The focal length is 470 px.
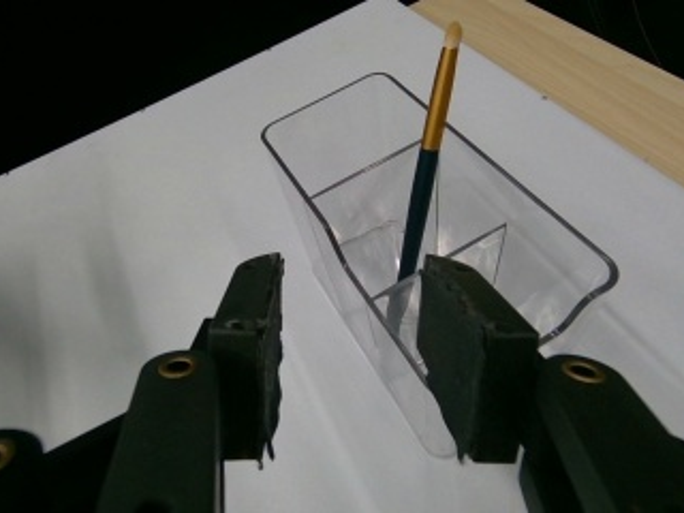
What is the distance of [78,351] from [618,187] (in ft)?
1.086

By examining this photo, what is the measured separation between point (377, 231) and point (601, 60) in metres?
0.280

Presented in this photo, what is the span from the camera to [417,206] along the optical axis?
0.615 ft

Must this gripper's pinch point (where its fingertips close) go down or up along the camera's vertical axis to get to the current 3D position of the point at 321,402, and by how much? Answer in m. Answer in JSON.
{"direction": "down", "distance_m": 0.066}

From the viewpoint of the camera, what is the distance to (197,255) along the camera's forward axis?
29.4 centimetres

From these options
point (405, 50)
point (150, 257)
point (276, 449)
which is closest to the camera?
point (276, 449)

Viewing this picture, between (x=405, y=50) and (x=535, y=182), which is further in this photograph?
(x=405, y=50)

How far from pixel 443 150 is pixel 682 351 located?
0.481 ft

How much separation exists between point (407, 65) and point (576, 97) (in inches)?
5.03

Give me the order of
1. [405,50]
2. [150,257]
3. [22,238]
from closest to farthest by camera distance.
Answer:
[150,257] < [22,238] < [405,50]

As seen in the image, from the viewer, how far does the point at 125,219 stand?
321 millimetres

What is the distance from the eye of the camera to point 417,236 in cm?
19.5

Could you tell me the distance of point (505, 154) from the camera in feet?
1.002

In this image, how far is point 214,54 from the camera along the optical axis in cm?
58.6

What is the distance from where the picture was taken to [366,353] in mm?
236

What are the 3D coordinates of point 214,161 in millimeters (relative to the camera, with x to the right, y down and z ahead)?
(-96, -71, 342)

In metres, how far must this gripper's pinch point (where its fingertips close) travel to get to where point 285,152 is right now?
0.105

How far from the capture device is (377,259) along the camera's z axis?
244 mm

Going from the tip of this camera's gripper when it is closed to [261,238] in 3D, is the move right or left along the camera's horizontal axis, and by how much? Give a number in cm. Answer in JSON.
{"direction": "left", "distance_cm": 5.1}

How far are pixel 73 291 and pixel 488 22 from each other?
410mm

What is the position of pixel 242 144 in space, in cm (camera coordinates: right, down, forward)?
(-7.6, -8.5, 34.8)

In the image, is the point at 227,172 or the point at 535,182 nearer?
the point at 535,182

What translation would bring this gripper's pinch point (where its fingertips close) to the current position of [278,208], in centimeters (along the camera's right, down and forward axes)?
(-4.2, -3.8, 19.3)

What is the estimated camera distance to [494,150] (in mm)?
309

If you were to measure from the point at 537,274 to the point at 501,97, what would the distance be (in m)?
0.209

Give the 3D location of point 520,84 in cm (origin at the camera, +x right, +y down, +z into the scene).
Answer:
(12.6, -12.3, 34.0)

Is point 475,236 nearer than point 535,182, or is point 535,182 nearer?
point 475,236
